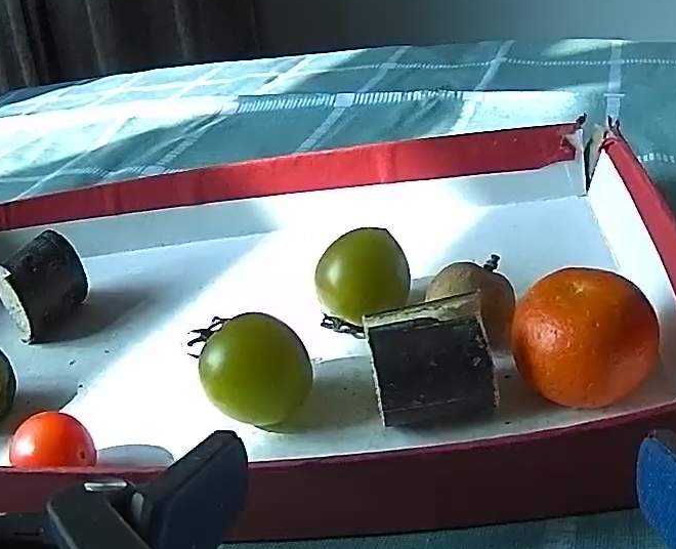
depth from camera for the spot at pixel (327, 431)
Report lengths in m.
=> roughly 0.232 m
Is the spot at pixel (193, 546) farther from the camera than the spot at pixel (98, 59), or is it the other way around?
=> the spot at pixel (98, 59)
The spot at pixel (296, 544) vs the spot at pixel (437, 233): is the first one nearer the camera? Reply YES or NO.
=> YES
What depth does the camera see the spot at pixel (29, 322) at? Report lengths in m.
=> roughly 0.293 m
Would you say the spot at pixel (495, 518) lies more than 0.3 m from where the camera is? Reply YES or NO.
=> NO
